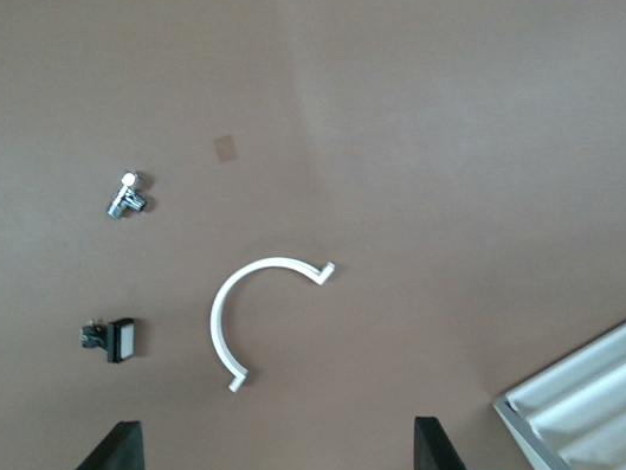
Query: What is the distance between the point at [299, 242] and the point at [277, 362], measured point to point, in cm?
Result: 15.7 centimeters
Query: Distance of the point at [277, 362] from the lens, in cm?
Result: 57.8 centimeters
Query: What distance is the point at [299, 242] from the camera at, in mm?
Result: 570 millimeters
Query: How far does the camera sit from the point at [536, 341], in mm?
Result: 572 millimeters
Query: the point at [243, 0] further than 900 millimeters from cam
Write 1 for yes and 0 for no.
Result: 0
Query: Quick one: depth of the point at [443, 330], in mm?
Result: 573 millimeters
